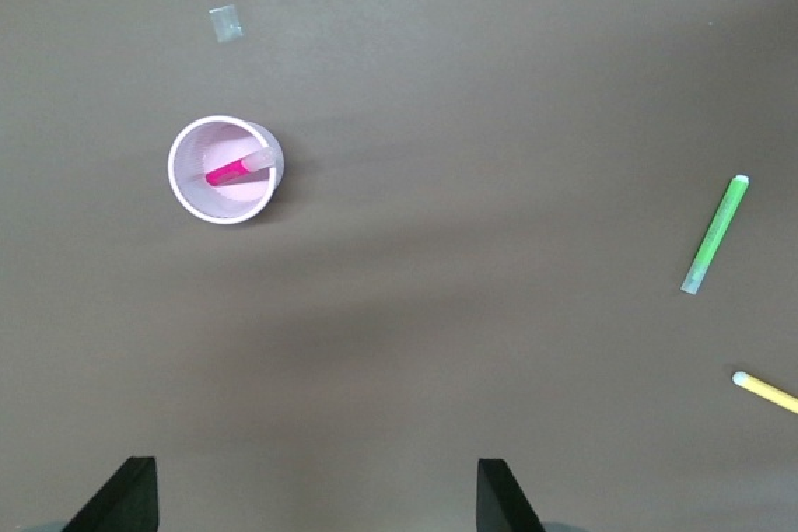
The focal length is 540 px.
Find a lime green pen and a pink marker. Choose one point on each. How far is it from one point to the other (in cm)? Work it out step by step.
Lime green pen: pixel (737, 188), depth ≈ 54.9 cm
Pink marker: pixel (258, 160), depth ≈ 44.8 cm
Gap in the image plane ≈ 47.0 cm
Depth gap = 54.9 − 44.8 = 10.1 cm
Straight-line distance = √(gap in the image plane² + depth gap²) = √(47.0² + 10.1²) = 48.1 cm
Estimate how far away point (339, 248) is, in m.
0.572
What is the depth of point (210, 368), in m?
0.605
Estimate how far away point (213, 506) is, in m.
0.652
